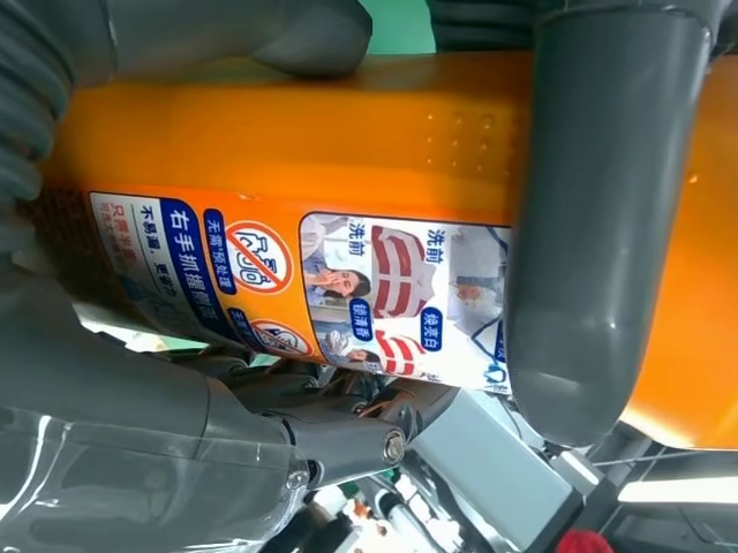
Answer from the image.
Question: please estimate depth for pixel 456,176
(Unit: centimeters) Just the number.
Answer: 9.3

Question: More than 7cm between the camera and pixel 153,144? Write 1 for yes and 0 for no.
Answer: 1

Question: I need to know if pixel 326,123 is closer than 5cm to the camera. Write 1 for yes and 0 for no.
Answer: 0

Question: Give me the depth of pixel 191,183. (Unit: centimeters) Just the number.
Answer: 11.0

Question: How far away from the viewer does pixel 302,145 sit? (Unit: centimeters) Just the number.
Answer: 10.1

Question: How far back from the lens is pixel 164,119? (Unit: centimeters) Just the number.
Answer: 11.1

